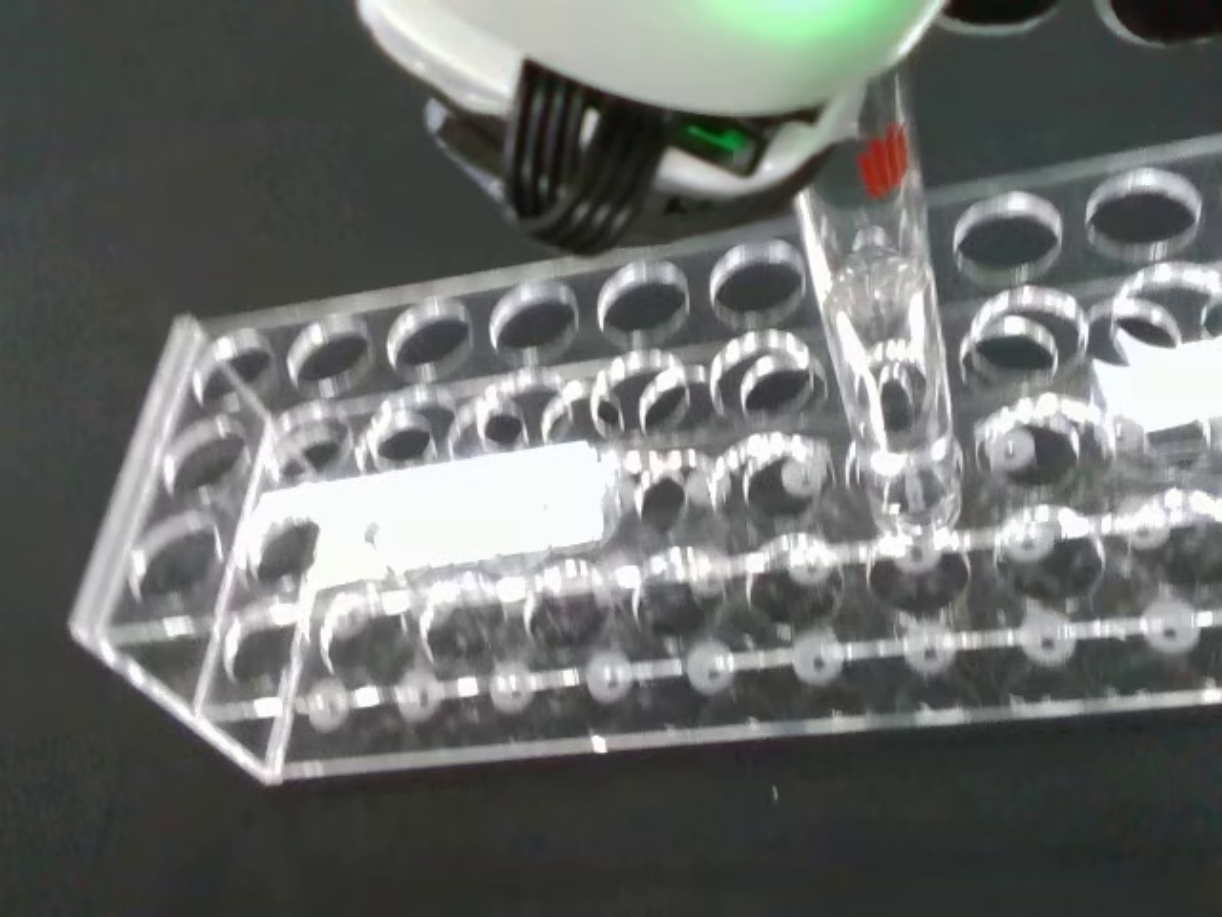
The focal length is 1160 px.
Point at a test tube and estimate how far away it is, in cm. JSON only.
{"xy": [863, 209], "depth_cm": 15.2}
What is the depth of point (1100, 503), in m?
0.217
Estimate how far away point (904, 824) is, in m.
0.238
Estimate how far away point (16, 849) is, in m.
0.293
